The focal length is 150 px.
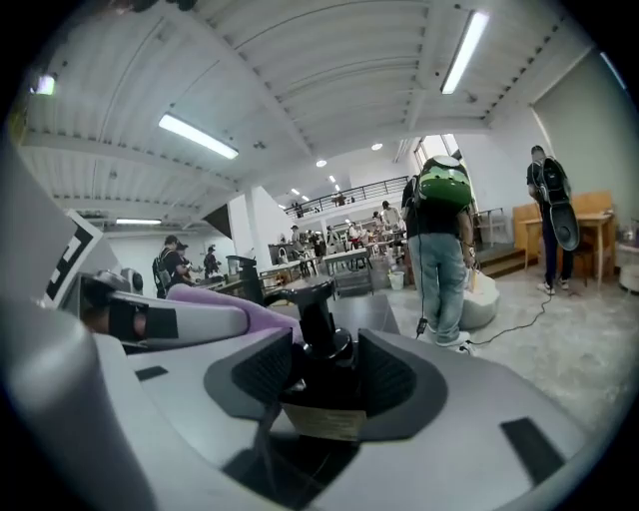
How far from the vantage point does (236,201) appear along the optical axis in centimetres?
364.1

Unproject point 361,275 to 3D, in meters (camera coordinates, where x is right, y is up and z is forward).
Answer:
(0.683, -0.348, 2.609)

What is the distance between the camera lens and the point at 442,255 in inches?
34.69

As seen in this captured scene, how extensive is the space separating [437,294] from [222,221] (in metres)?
5.413

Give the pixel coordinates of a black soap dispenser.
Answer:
(319,383)

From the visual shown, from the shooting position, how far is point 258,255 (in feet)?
10.307

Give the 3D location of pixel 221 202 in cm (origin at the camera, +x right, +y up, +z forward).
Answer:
(-260.8, 138.8, 332.1)

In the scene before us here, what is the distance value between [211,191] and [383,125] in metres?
4.090

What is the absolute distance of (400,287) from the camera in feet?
7.513

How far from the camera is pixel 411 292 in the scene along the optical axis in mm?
2047

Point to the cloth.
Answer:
[262, 318]

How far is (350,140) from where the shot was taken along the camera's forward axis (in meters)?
2.408

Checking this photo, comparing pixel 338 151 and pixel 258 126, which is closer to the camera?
pixel 258 126

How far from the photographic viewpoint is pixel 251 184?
2986 millimetres

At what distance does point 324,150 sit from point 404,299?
2.928m

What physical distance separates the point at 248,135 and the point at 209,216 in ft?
10.708

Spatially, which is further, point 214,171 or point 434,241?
point 214,171

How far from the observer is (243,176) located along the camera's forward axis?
296.7 cm
